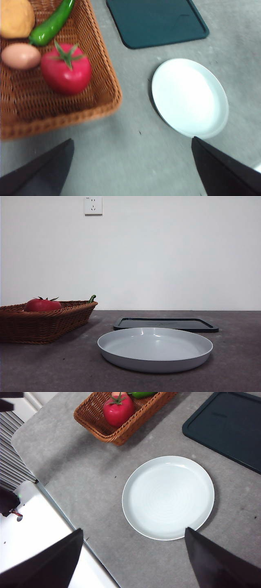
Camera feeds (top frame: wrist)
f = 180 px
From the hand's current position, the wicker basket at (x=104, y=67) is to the left.
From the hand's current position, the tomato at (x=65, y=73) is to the left.
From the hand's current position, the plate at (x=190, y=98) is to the right.
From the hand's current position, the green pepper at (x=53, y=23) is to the left.
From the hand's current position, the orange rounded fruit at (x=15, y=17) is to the left.
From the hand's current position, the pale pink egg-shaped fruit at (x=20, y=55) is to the left.
